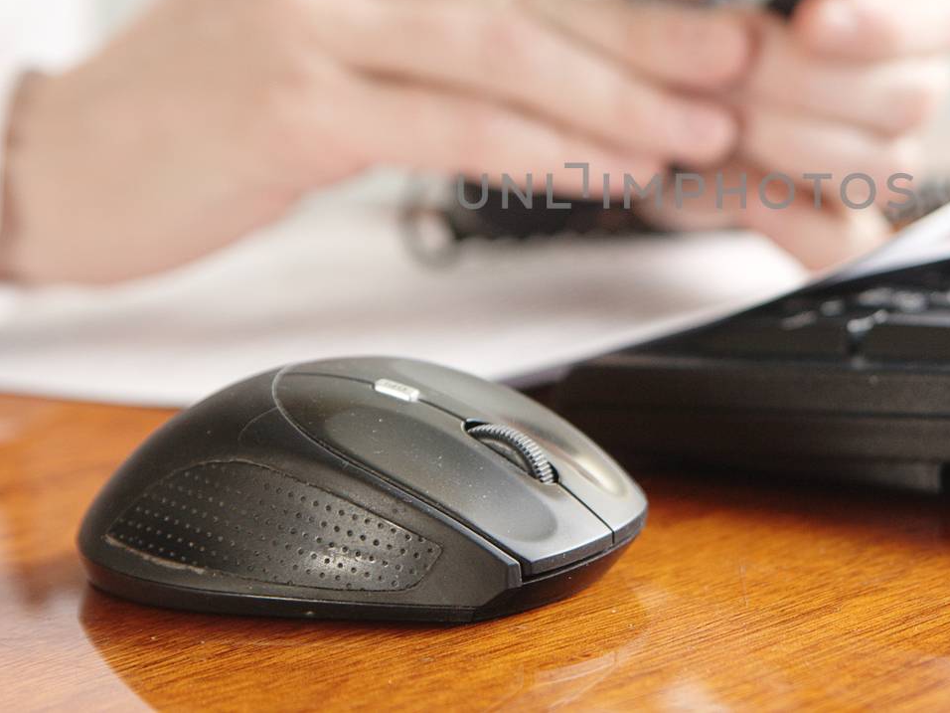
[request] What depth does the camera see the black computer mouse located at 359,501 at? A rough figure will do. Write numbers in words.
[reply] Thirty-seven centimetres.
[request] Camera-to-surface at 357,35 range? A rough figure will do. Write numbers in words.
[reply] Fifty-nine centimetres.
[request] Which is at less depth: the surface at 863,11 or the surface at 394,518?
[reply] The surface at 394,518.
